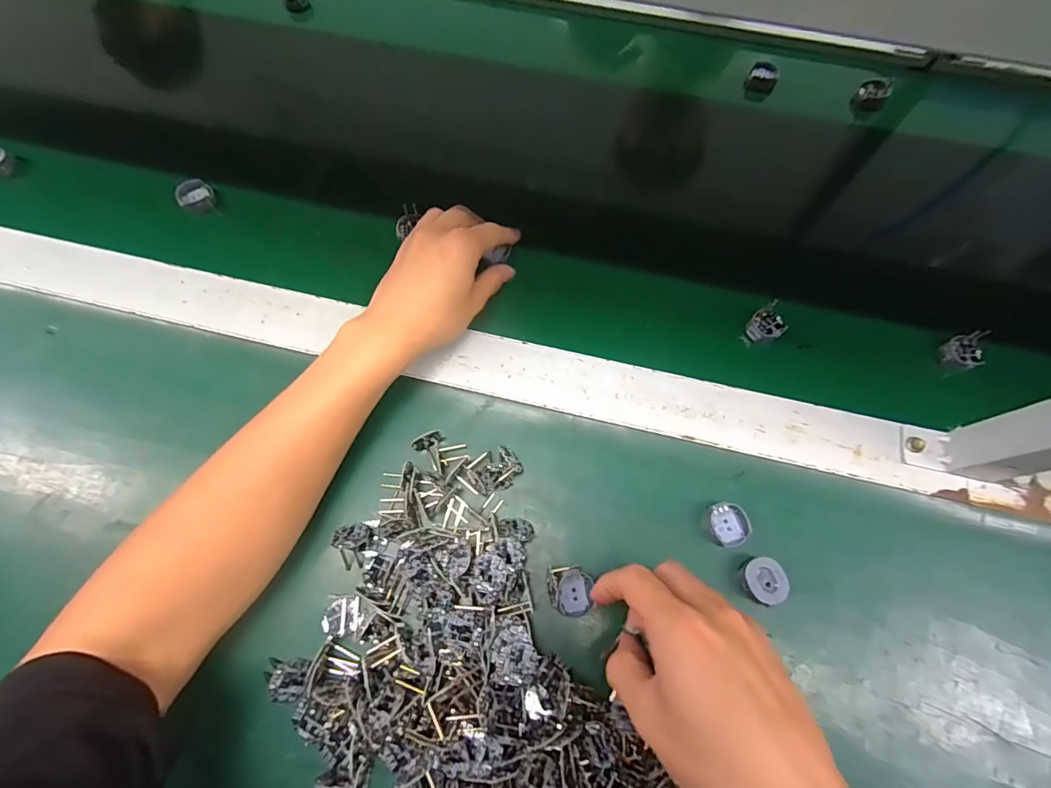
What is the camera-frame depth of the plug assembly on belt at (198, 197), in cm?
43.8
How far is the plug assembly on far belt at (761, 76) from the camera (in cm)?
49.3
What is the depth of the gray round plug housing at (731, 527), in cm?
32.7
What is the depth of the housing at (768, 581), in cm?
31.1
